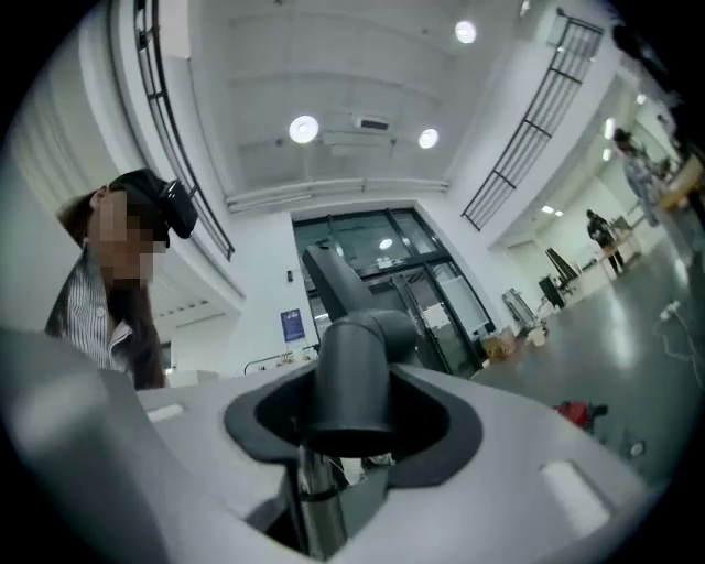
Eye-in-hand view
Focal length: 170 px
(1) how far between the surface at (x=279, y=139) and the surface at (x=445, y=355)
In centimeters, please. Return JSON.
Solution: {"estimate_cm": 539.6}
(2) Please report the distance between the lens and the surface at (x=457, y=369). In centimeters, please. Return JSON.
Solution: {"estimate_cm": 255.7}
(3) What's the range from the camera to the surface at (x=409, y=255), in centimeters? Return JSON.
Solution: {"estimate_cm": 386.1}
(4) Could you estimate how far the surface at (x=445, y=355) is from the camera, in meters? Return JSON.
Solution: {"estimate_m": 2.664}
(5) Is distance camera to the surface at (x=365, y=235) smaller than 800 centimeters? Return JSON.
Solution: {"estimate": true}
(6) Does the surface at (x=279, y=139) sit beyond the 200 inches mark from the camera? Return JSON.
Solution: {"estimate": false}
